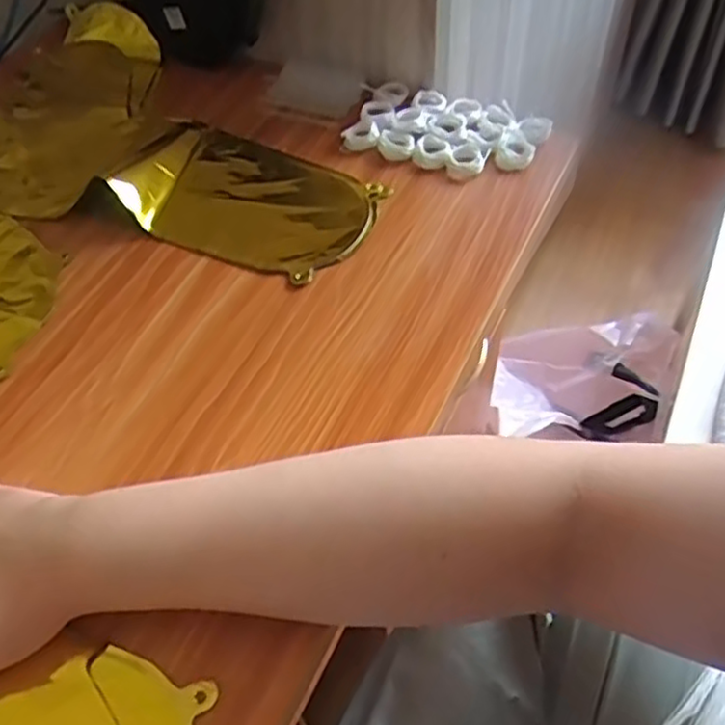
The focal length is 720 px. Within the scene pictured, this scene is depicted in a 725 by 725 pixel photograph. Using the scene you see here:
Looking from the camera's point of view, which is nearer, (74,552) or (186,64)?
(74,552)

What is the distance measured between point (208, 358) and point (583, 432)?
0.76 metres

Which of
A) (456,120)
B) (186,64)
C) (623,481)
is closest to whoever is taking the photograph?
(623,481)

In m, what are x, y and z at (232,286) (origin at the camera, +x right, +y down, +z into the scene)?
(-0.090, -0.052, 0.496)

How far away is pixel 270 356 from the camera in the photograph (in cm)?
46.1

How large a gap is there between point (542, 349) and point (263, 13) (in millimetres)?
717

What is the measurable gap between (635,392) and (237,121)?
700 mm

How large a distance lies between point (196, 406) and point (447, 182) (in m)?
0.27

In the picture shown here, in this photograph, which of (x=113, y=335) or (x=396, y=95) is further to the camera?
(x=396, y=95)

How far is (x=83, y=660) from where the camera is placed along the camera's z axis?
0.35 metres

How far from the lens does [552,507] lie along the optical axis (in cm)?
30.7

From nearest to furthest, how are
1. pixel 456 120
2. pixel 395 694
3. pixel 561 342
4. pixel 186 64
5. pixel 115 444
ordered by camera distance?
pixel 115 444 < pixel 395 694 < pixel 456 120 < pixel 186 64 < pixel 561 342

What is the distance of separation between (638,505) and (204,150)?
17.47 inches

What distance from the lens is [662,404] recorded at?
1001 mm

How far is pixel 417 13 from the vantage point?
57.7 centimetres

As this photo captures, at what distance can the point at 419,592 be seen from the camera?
12.96 inches

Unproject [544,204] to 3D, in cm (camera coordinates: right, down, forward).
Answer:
(13.9, -12.1, 54.8)

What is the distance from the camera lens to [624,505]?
11.80 inches

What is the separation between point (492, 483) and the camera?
12.59 inches

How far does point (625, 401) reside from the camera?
1.04 m

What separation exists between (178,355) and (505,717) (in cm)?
35.4

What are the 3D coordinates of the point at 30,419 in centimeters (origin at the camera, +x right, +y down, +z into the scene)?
(-20.5, 3.5, 44.3)

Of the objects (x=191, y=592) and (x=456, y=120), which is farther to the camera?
(x=456, y=120)
